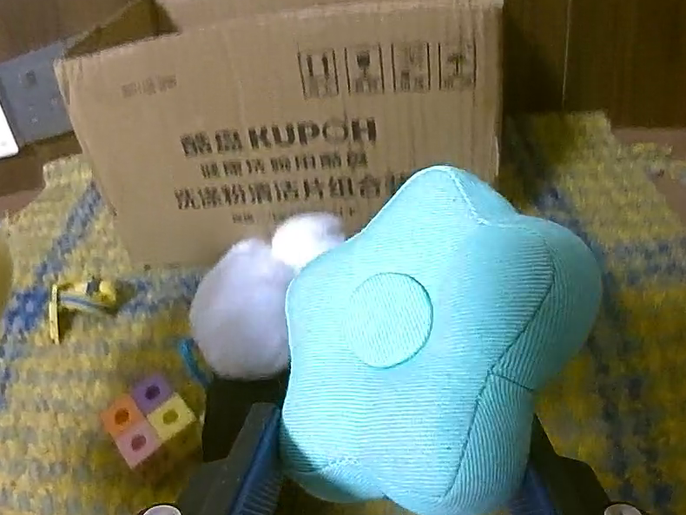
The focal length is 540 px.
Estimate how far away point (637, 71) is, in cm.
40.1
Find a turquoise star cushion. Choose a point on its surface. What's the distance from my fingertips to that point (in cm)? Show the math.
Where the fingertips would meet: pixel (393, 425), depth ≈ 12.9 cm
Turquoise star cushion: pixel (432, 326), depth ≈ 10.0 cm
Forward = object depth - fingertip depth = 10.0 - 12.9 = -2.9 cm
Right of the fingertips ≈ 0.7 cm
Down from the fingertips ≈ -2.7 cm
Distance = sqrt(forward^2 + right^2 + down^2) = sqrt((-2.9)^2 + 0.7^2 + (-2.7)^2) = 4.0 cm
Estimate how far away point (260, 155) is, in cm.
26.8
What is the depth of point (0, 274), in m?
0.134
